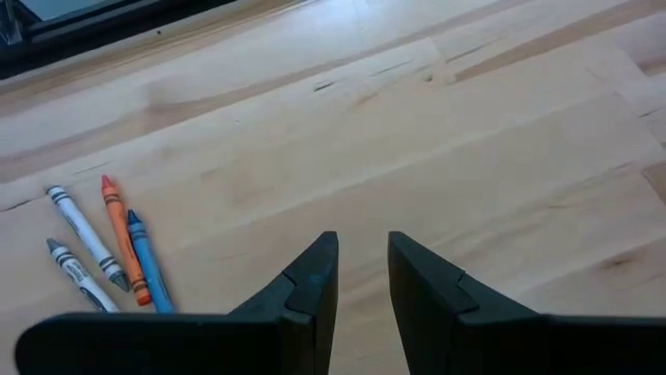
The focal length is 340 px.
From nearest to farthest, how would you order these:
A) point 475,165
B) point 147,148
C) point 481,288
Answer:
point 481,288, point 475,165, point 147,148

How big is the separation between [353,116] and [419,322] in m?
0.170

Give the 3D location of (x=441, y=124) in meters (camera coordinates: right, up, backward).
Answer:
(0.069, 0.042, -0.218)

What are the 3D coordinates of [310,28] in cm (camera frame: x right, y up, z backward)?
(-1.8, 12.1, -25.3)

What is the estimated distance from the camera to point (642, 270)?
17.9 centimetres

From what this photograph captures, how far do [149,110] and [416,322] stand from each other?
239 millimetres

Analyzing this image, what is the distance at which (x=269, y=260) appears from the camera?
7.76 inches

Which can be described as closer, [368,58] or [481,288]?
[481,288]

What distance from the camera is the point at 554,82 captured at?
22.1 cm

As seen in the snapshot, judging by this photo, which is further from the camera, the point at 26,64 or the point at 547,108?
the point at 26,64

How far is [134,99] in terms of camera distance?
0.801ft

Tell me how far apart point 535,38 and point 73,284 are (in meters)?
0.342

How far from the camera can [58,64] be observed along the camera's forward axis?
261 millimetres

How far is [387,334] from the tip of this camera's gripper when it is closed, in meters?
0.092

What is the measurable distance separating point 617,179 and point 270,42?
245 millimetres

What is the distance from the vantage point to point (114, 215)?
208 millimetres

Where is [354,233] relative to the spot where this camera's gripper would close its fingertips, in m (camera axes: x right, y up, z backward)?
(0.001, -0.007, -0.089)

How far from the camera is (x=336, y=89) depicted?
0.765 ft

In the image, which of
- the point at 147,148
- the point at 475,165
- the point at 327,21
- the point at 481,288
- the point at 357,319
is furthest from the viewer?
the point at 327,21

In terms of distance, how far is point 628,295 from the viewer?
0.576 feet

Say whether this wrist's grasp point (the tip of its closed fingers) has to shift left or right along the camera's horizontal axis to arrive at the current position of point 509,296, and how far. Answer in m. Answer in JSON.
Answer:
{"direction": "right", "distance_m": 0.084}

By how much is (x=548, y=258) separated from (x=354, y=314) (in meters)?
0.112

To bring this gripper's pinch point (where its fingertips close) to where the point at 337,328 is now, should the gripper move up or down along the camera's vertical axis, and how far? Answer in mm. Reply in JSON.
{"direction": "down", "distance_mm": 56}

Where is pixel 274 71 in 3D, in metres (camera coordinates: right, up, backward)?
(-0.044, 0.086, -0.242)

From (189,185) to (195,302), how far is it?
0.073 meters

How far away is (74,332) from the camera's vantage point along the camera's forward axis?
34 millimetres

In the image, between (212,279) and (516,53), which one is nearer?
(212,279)
